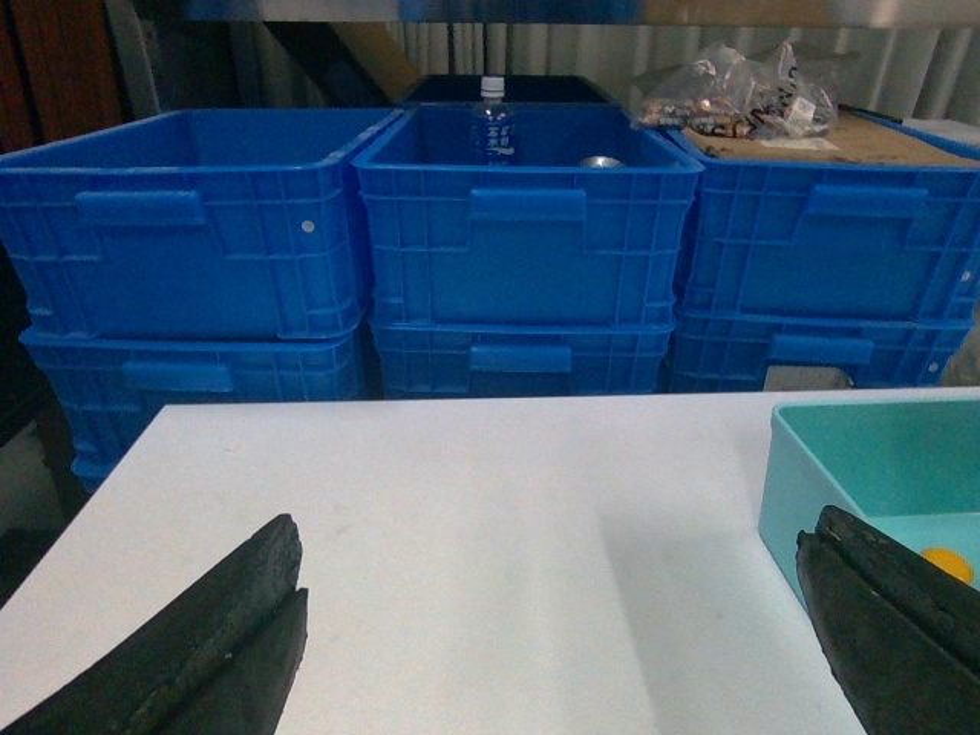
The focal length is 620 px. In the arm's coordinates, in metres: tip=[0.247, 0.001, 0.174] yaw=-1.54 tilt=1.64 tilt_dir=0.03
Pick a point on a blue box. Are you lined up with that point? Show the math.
Blue box: pixel (858, 460)
Spot straight below the gripper: below the picture
Gap right in the picture ≈ 0.243 m
Gap up in the picture ≈ 0.277 m
Picture right, in the arm's axes = (cos(yaw), sin(yaw)) = (cos(-1.54), sin(-1.54)) = (0.031, -1.000)
Picture up, in the arm's axes = (-sin(yaw), cos(yaw)) = (1.000, 0.031)
Move = gap right * picture right + gap up * picture up = 0.243 * (0.031, -1.000) + 0.277 * (1.000, 0.031) = (0.285, -0.234) m
Goal = tip + move = (0.247, 0.001) + (0.285, -0.234) = (0.532, -0.233) m
Length of the move = sqrt(0.285^2 + (-0.234)^2) = 0.369 m
Lined up (within 0.02 m)? 0.369 >= 0.02, so no
